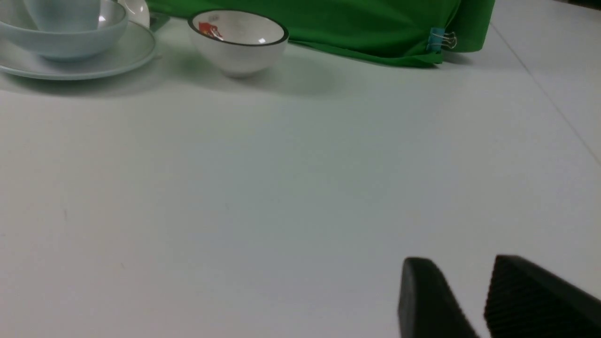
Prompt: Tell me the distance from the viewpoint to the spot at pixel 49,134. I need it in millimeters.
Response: 358 mm.

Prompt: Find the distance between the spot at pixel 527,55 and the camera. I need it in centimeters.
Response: 74.5 cm.

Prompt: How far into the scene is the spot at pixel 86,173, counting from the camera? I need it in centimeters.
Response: 32.8 cm.

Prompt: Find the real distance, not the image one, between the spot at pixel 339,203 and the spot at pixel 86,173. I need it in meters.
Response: 0.198 m.

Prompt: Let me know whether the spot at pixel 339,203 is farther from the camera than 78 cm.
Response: No.

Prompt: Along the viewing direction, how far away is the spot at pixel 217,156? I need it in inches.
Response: 14.7 in.

